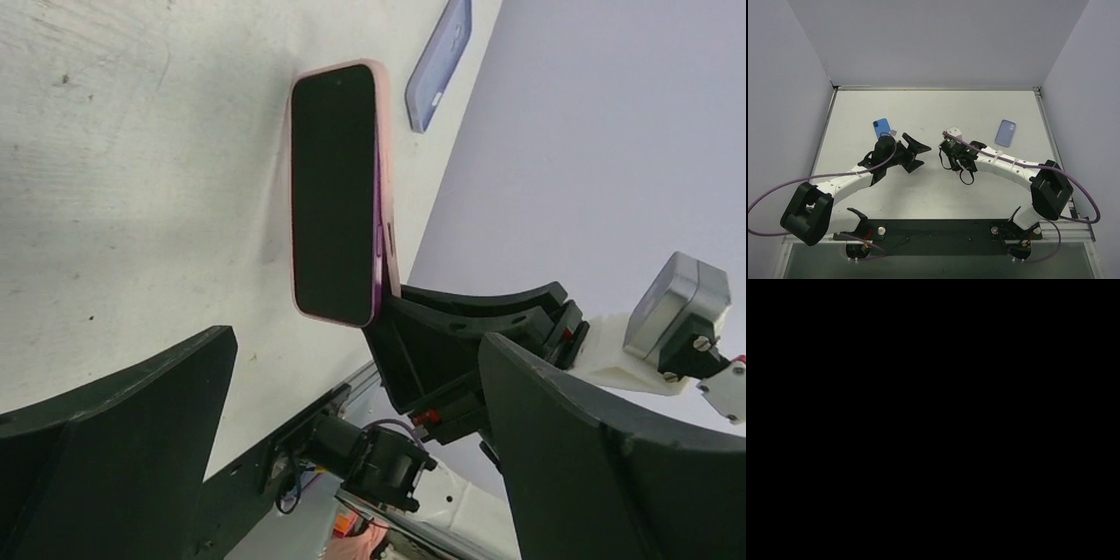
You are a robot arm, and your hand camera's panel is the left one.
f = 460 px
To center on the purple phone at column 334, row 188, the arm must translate left.
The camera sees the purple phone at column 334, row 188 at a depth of 0.27 metres.
